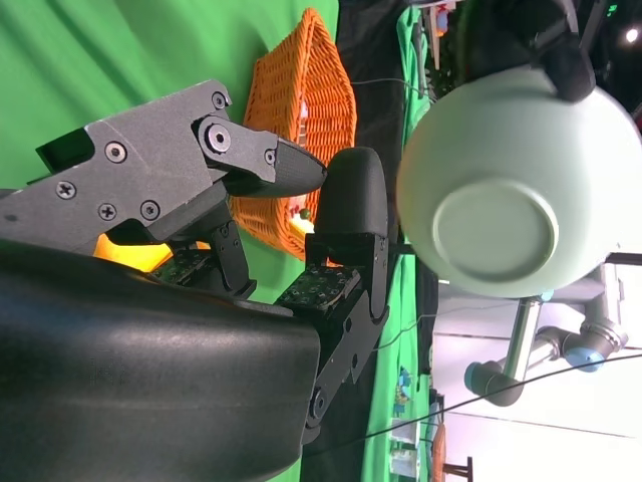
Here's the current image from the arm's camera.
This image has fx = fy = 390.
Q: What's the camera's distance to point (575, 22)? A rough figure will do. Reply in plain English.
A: The estimated depth of point (575, 22) from the camera is 26 cm.
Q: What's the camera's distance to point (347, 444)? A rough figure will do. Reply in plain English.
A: The estimated depth of point (347, 444) from the camera is 79 cm.
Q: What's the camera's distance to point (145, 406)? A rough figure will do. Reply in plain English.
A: The estimated depth of point (145, 406) from the camera is 7 cm.
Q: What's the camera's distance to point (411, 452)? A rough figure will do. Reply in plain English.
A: The estimated depth of point (411, 452) from the camera is 82 cm.
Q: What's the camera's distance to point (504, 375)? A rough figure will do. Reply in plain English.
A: The estimated depth of point (504, 375) from the camera is 129 cm.
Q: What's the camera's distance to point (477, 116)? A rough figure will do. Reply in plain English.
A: The estimated depth of point (477, 116) from the camera is 28 cm.
